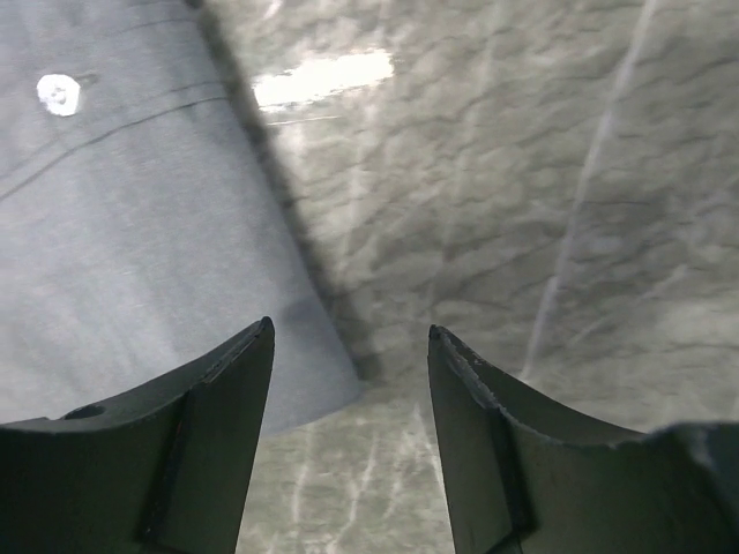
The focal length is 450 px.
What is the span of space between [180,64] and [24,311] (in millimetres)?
120

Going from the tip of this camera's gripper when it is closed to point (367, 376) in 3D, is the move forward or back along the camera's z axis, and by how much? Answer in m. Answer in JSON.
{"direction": "forward", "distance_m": 0.039}

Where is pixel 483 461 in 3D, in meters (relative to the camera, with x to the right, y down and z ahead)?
(0.021, 0.032, 0.080)

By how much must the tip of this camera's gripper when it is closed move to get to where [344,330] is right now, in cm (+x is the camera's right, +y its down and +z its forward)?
(-0.3, 0.3, 3.3)

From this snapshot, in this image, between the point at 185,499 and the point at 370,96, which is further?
the point at 370,96

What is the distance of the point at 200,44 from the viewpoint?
14.3cm

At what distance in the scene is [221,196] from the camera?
5.84 inches

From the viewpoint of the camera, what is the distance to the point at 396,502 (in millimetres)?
211

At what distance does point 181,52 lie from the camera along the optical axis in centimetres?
13.7

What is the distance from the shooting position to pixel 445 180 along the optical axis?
6.05 inches

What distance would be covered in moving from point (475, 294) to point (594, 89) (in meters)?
0.076

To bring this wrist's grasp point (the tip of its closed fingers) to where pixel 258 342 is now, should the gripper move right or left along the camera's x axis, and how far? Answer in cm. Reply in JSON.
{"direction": "left", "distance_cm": 2.6}

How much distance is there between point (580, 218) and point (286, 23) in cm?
11.6

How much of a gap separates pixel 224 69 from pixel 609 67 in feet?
0.405

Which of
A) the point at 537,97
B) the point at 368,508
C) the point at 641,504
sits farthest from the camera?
the point at 368,508

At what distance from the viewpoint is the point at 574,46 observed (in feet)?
0.435

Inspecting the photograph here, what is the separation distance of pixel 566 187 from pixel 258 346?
11.0 centimetres

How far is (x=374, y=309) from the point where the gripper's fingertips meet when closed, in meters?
0.029

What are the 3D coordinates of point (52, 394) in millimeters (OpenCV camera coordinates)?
(-136, 49, 193)

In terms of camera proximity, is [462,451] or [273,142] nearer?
[462,451]

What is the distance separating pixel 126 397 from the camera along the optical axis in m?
0.085

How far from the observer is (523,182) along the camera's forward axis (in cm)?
14.9

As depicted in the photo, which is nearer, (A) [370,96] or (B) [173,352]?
(A) [370,96]

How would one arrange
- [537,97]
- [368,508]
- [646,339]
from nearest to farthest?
[537,97] → [646,339] → [368,508]

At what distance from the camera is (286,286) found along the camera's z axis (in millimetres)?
163

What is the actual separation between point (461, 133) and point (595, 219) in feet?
0.173

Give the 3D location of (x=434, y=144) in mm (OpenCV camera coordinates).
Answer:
(22, -45, 150)
